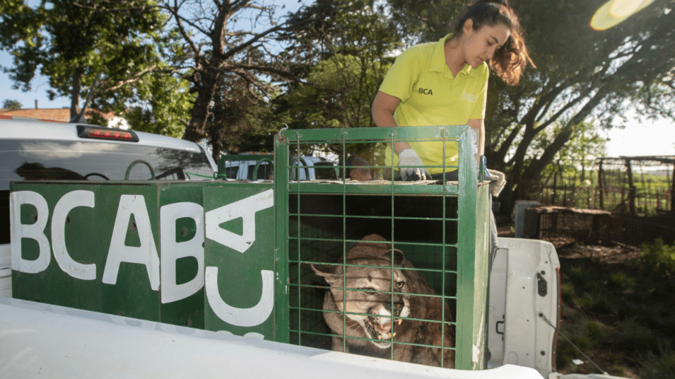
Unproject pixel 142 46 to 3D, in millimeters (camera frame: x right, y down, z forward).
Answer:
(-7880, -5804, 16875)

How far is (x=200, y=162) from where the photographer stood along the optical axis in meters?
4.55

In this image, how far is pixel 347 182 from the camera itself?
1746 millimetres

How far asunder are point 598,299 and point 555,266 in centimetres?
442

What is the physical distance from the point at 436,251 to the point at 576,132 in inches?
764

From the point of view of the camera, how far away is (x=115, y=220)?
2004mm

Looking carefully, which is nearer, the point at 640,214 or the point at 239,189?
the point at 239,189

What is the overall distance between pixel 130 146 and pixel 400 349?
9.42ft

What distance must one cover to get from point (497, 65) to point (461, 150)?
1587 mm

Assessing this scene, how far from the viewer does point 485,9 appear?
2.41 m

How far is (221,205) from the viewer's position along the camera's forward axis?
181cm

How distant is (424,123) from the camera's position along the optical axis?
2.72 meters

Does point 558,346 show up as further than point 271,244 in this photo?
Yes

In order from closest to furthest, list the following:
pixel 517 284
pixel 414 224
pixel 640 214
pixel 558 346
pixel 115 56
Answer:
pixel 517 284, pixel 414 224, pixel 558 346, pixel 640 214, pixel 115 56

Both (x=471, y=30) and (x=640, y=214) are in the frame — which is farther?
(x=640, y=214)

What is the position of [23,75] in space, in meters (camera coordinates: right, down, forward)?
(-12.10, -4.42, 16.09)

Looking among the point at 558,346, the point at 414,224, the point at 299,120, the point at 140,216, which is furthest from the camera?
the point at 299,120

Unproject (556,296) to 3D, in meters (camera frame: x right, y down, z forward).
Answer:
(1.27, 0.62, 2.42)

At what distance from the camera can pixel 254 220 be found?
1770mm

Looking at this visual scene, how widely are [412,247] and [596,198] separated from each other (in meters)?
9.93

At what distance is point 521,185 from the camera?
48.4 ft

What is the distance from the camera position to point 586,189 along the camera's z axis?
38.2 feet

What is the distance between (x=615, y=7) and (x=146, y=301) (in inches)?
384
